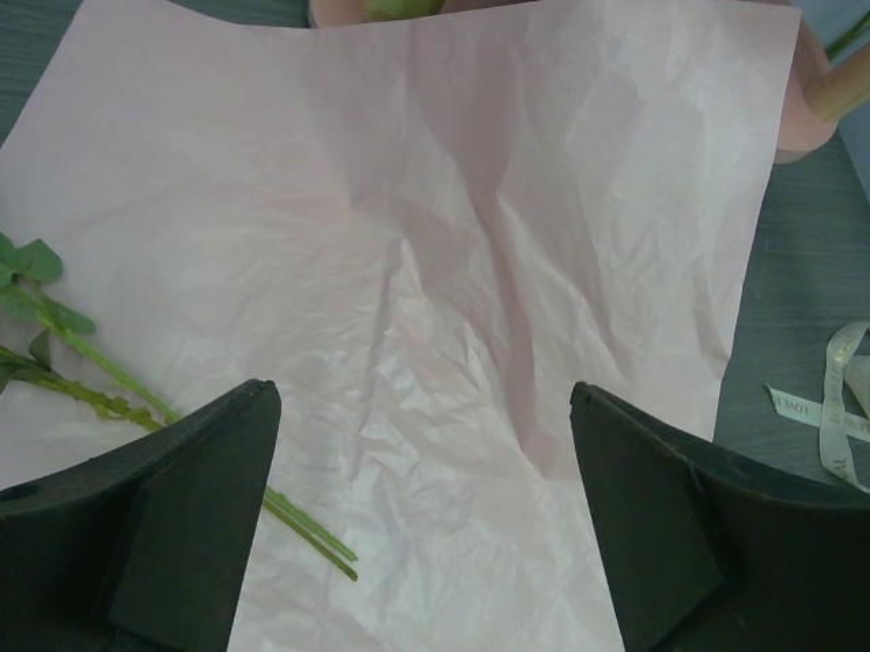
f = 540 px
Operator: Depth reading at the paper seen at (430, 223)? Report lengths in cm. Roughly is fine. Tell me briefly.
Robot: I'd estimate 41 cm.
